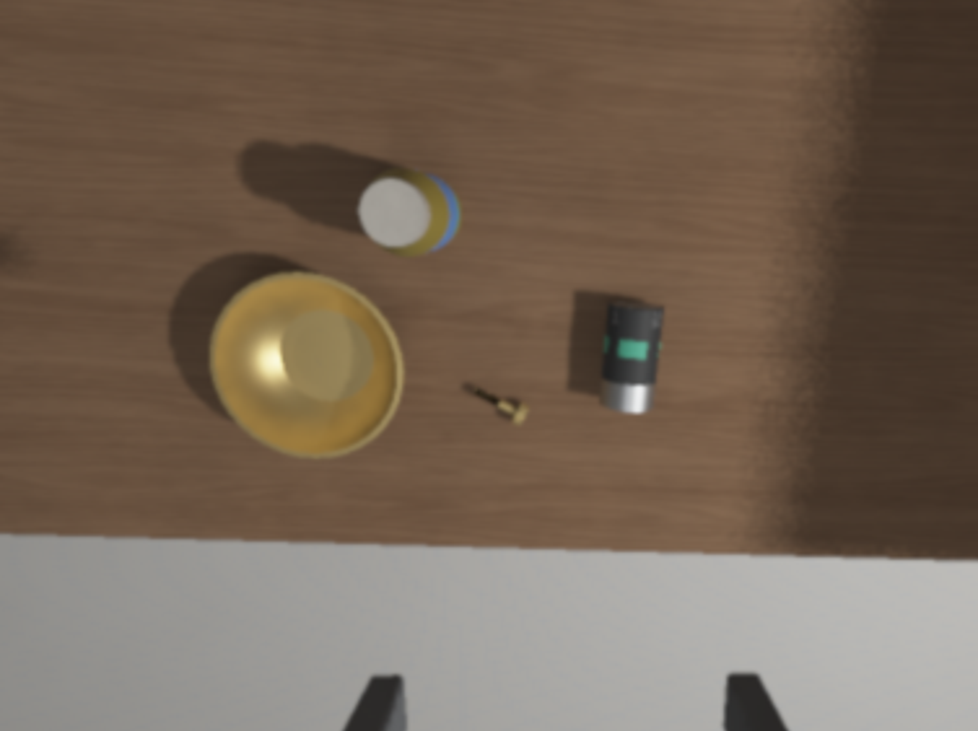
left-right and up-down from the gripper's centerline to the bottle at pixel [411, 211] (meters; use signs: + is right and up): (-0.070, 0.097)
the bowl at pixel [307, 364] left-right relation to gripper: left
remaining stroke from the fingertips to the point at [660, 203] (meters): 0.301
the bowl at pixel [307, 364] vertical alignment error from the tool axis, hand camera (meters; use signs: + is up): 0.008
fingertip aim correction toward the battery at pixel [631, 356] (meters; positive means right and up): (0.039, 0.018)
